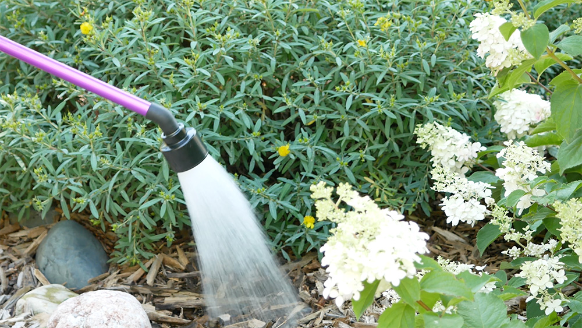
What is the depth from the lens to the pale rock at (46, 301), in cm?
246.7
